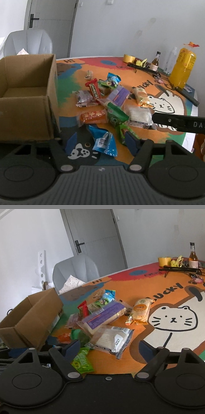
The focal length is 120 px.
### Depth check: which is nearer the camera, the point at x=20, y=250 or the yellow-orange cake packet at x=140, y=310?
The yellow-orange cake packet at x=140, y=310.

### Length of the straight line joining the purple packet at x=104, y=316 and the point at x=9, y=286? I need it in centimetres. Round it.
About 236 cm.

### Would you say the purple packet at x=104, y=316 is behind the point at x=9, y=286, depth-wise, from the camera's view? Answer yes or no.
No.

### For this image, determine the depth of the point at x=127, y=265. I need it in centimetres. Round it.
About 209 cm.

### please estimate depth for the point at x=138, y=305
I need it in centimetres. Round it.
About 28 cm.

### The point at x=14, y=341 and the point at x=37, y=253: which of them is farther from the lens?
The point at x=37, y=253.

